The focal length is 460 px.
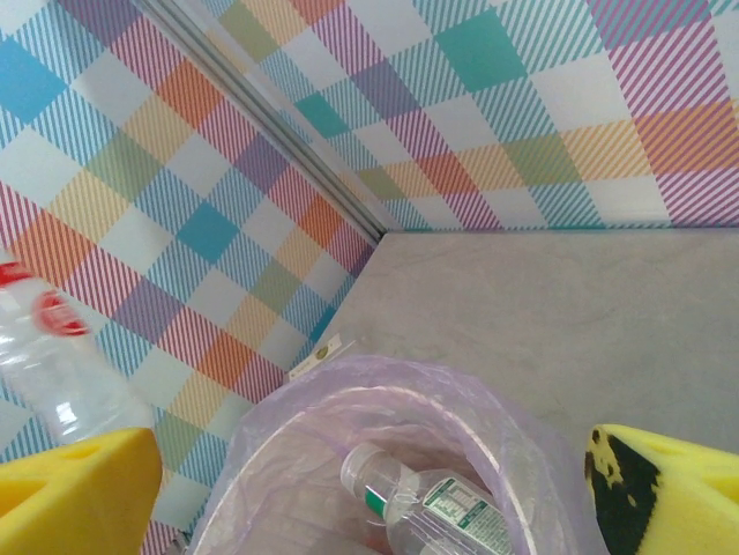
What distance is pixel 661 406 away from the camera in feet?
1.51

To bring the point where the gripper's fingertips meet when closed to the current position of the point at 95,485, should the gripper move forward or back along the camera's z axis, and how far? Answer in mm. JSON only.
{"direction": "back", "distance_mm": 20}

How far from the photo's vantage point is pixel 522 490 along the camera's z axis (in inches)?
8.01

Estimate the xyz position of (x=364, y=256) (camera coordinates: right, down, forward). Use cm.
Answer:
(0.1, -5.4, 107.0)

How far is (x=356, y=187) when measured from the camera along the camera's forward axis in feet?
3.16

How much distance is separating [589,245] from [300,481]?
1.673 ft

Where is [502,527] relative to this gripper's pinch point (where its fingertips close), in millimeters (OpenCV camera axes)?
(82, 114, 177)

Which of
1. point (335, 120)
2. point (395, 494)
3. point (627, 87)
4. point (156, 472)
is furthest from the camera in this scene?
point (335, 120)

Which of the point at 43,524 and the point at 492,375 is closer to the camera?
the point at 43,524

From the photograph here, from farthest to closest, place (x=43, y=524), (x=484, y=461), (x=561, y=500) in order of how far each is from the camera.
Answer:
(x=484, y=461), (x=561, y=500), (x=43, y=524)

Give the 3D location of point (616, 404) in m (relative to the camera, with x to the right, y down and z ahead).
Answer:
(0.275, 0.136, 0.491)

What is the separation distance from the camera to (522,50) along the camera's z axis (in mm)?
500

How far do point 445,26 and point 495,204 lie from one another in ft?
1.03

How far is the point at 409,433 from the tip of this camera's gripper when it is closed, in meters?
0.25

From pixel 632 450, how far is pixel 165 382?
33.54 inches

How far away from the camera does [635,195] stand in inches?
23.08

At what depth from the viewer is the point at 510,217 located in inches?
30.10

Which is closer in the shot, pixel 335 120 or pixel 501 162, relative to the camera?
pixel 501 162

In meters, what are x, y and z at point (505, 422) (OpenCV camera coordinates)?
(0.069, 0.070, 0.220)

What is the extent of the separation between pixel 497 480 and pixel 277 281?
2.514ft

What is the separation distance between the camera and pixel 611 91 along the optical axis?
0.49 metres

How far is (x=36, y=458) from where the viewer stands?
77 mm

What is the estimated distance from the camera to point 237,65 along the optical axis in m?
0.81

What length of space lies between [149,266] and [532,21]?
2.222 ft

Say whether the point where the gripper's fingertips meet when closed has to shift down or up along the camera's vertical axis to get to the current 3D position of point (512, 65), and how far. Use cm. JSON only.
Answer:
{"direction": "up", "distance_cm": 28.3}

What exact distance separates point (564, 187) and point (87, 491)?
0.68m

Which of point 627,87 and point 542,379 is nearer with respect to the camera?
point 627,87
